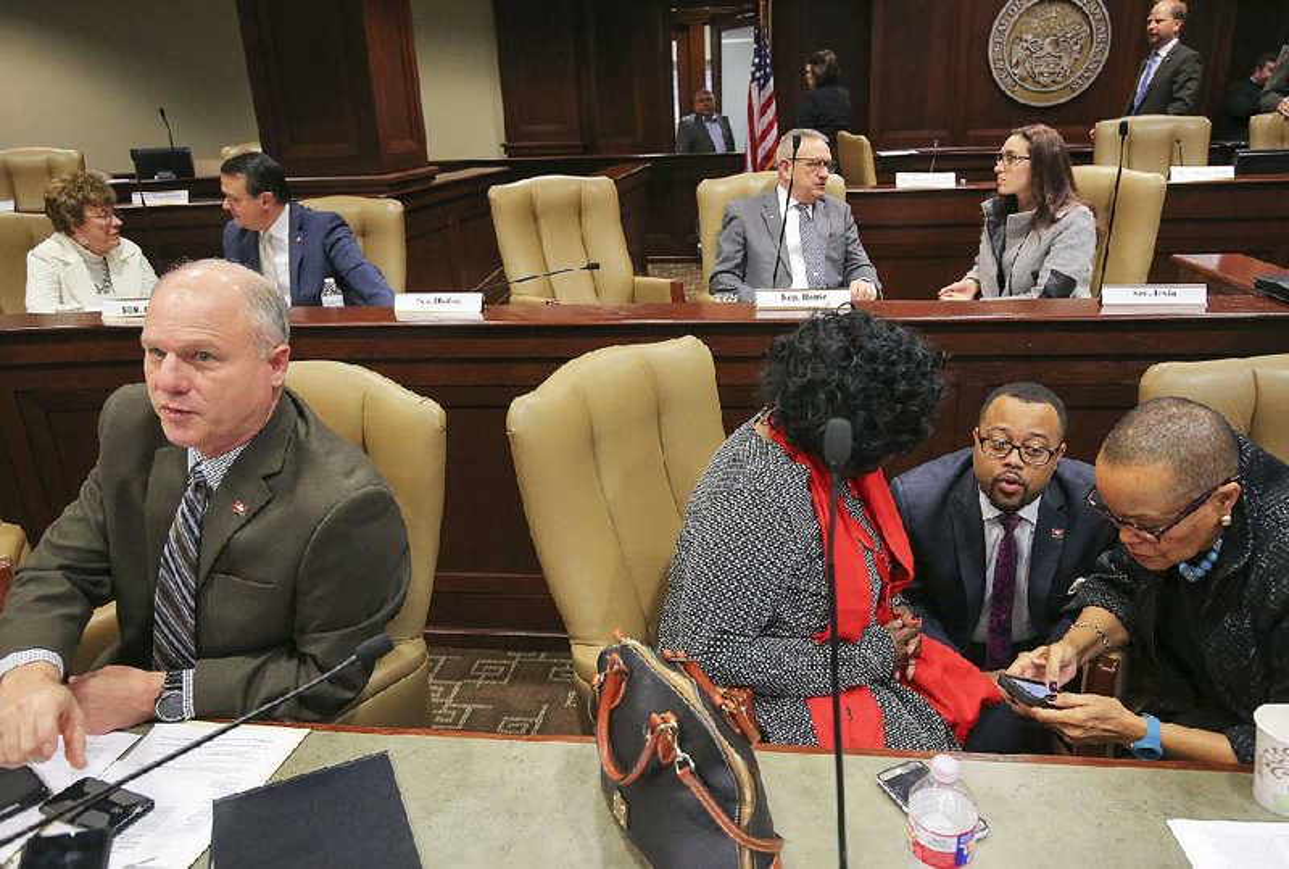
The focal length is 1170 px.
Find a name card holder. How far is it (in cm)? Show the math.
Pixel: (1154, 299)
Endpoints: (1101, 299), (1207, 299)
Size in pixels = 1207 - 1101 = 106 px
Actual size ≈ 24.5 cm
Distance = focal length · actual size / size in pixels = 1170 · 24.5 / 106 = 270.4 cm
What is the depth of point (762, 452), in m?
1.922
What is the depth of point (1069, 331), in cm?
266.3
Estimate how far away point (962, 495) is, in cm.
229.2
